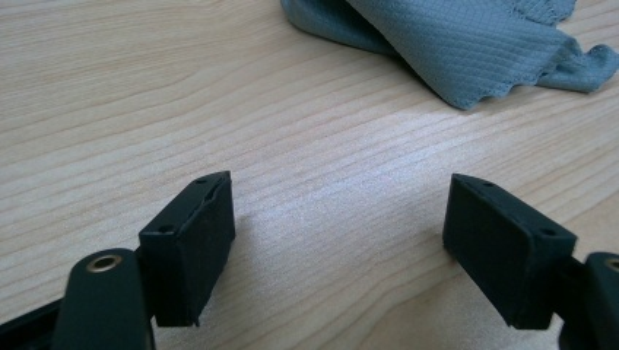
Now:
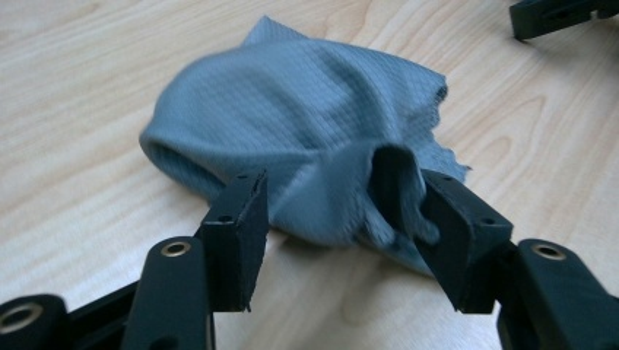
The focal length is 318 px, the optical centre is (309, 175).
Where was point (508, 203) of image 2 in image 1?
out of view
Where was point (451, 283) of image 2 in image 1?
on the gripper
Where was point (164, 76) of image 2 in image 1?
out of view
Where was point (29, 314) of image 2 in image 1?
on the gripper
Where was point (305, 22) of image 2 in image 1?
out of view
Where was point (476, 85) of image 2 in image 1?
out of view
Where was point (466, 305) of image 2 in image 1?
on the gripper
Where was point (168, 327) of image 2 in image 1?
on the gripper
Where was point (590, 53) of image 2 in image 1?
out of view
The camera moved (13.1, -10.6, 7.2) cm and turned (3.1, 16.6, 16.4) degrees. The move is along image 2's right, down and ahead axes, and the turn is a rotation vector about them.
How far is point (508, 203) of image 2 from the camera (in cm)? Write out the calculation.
In image 1: out of view, so can't triangulate
Depth by eye ≈ 13.9 cm
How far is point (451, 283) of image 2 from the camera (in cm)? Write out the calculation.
In image 1: it moves with the camera, so can't triangulate
Depth by eye ≈ 7.5 cm
